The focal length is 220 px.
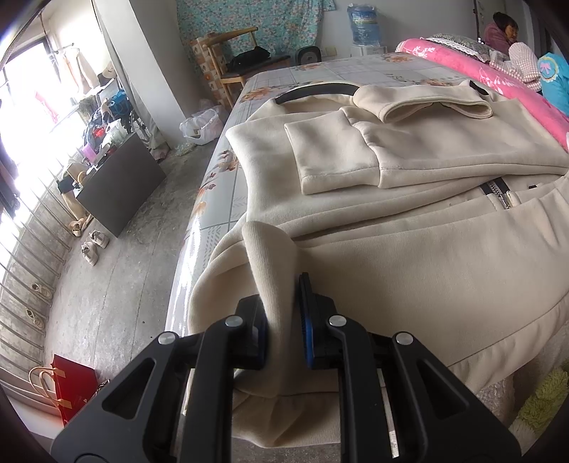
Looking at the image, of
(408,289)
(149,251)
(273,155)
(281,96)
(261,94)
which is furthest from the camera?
(149,251)

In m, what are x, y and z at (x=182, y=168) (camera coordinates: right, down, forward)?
(-0.696, -0.398, 1.314)

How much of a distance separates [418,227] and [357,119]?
139 mm

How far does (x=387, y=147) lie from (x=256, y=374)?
7.26 inches

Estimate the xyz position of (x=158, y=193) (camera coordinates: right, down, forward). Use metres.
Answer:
(-0.821, -0.224, 1.221)

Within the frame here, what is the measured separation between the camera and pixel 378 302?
0.102 m

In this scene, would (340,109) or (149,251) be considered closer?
(340,109)

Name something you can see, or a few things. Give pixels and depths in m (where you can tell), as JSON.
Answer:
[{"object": "red bag", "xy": [71, 388]}, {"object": "wooden chair", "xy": [236, 78], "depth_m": 1.091}, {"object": "floral-sheeted bed", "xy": [227, 171], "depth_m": 0.233}, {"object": "dark board", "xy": [124, 185], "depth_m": 1.057}, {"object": "cream zip-up jacket", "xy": [408, 228], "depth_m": 0.121}, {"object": "person", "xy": [504, 32]}]

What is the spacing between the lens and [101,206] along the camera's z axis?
0.940 meters

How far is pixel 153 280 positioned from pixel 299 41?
207.8 cm

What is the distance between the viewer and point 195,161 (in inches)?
51.62

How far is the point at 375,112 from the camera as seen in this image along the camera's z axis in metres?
0.195

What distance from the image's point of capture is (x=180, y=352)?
2.40 inches

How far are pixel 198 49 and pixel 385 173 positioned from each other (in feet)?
6.382

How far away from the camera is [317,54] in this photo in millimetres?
1367

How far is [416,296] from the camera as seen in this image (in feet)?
0.320

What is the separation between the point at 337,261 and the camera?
12.0cm

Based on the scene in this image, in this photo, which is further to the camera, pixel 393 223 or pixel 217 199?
pixel 217 199
